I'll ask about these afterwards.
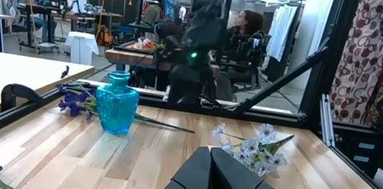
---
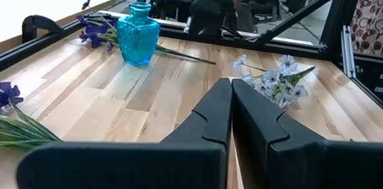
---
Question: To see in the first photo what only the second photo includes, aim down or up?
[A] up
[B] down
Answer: [B] down

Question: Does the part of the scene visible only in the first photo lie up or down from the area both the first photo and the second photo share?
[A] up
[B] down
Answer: [A] up

